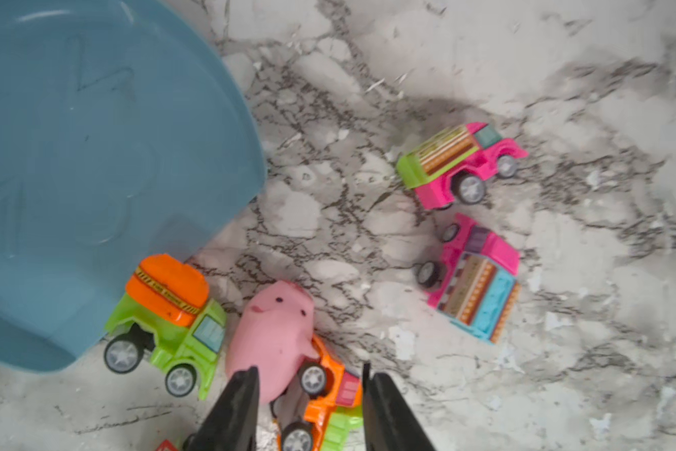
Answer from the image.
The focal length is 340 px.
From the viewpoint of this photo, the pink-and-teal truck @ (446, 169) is 15.4 centimetres away.
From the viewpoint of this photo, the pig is 13.7 centimetres away.
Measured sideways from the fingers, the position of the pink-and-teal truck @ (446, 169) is 6.3 centimetres right.
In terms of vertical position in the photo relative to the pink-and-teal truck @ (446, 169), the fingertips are further down.
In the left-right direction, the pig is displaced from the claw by 1.5 centimetres left.
